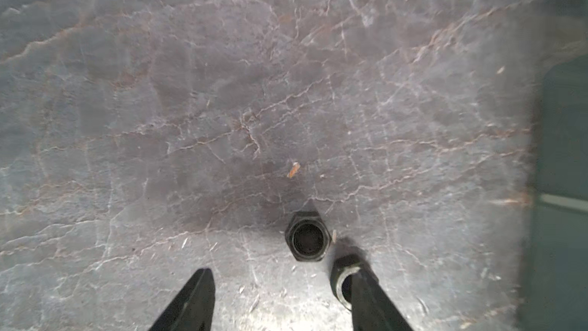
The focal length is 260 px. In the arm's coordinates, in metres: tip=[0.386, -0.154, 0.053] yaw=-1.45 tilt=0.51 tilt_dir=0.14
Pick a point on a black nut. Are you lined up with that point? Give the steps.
Black nut: at (307, 234)
Going straight down, the gripper lands at: (278, 245)
Offset right in the image: about 0.015 m
Offset up in the image: about 0.008 m
Image right, in the arm's axes = (cos(yaw), sin(yaw)) = (cos(-1.45), sin(-1.45)) = (0.121, -0.993)
Image up, in the arm's axes = (-sin(yaw), cos(yaw)) = (0.993, 0.121)
Move = offset right * image right + offset up * image up = 0.015 * (0.121, -0.993) + 0.008 * (0.993, 0.121) = (0.010, -0.014) m
Target = tip + move = (0.386, -0.154) + (0.010, -0.014) = (0.396, -0.168) m
Distance to move = sqrt(0.010^2 + (-0.014)^2) = 0.017 m
Lined up (within 0.02 m)? 0.017 < 0.02, so yes
